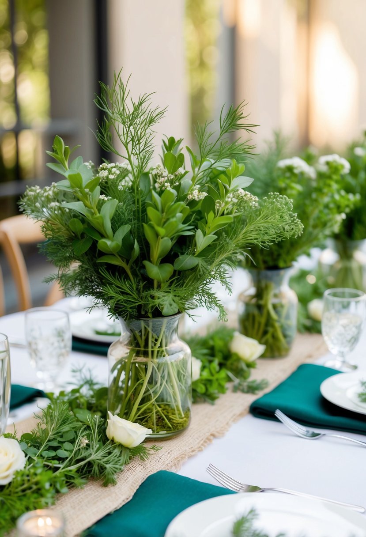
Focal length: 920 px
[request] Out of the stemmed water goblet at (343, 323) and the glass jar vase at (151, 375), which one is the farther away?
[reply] stemmed water goblet
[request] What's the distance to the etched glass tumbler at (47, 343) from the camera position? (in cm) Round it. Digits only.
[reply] 133
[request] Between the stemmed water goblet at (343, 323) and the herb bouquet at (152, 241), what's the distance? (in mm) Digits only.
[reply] 462
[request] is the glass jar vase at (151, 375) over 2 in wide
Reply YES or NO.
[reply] YES
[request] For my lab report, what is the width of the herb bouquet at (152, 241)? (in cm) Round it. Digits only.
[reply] 29
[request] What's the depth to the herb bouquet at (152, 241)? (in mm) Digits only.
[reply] 1064
